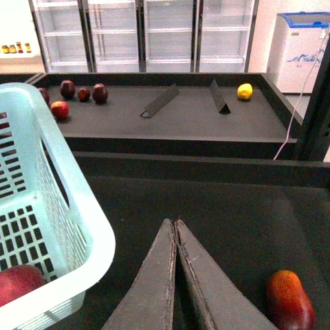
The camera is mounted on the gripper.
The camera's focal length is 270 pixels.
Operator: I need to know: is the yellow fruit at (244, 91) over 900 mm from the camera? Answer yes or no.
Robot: yes
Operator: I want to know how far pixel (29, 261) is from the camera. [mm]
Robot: 377 mm or so.
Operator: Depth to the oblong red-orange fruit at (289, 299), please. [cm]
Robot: 45.6 cm or so.
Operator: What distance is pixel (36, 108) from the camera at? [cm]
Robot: 32.1 cm from the camera.
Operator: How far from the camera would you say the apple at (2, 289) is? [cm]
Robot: 29.2 cm, roughly.
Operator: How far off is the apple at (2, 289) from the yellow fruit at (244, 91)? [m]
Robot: I get 1.229 m.
